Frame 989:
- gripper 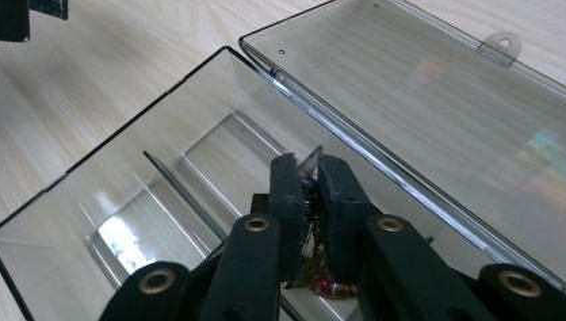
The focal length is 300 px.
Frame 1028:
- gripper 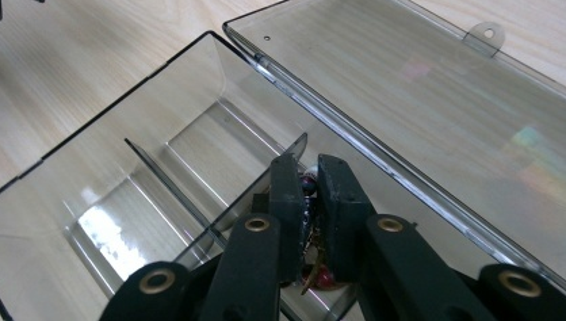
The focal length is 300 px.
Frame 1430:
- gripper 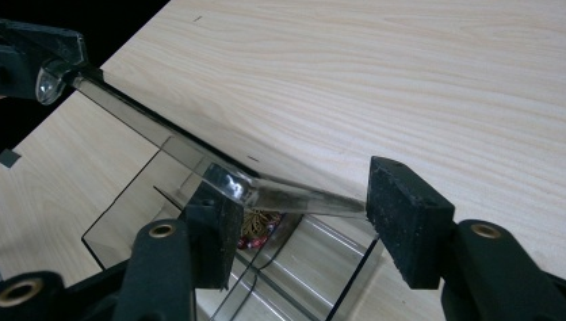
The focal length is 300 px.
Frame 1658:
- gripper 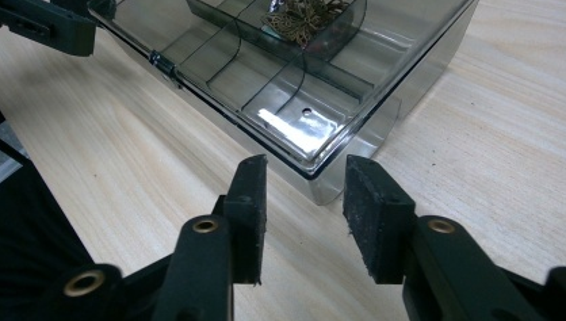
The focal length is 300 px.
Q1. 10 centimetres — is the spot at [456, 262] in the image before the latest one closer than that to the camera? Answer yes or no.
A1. yes

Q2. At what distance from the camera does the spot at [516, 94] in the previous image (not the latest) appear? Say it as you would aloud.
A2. twenty-two centimetres

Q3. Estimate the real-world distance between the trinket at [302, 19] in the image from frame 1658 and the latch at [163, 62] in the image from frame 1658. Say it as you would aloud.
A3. ten centimetres

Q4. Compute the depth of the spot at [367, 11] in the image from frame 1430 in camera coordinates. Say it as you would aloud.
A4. thirty-two centimetres

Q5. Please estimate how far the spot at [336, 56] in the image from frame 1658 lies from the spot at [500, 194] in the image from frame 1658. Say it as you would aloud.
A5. twelve centimetres

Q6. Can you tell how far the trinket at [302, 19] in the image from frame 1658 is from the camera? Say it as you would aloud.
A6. nineteen centimetres

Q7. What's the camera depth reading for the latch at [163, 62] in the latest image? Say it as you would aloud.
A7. fourteen centimetres

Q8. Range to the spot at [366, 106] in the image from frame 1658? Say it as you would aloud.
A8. eleven centimetres

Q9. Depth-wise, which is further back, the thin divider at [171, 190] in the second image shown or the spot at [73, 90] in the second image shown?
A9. the spot at [73, 90] in the second image shown

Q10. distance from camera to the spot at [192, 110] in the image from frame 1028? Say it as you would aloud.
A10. sixteen centimetres

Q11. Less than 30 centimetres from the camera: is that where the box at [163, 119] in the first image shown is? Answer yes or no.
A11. yes

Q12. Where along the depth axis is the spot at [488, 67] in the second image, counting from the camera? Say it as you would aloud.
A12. seventeen centimetres

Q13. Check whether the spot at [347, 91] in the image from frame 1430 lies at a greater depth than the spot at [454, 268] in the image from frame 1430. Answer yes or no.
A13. yes

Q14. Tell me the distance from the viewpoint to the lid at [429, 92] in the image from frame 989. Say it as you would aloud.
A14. seventeen centimetres

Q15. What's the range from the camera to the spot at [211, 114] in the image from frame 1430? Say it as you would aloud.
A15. thirty-one centimetres

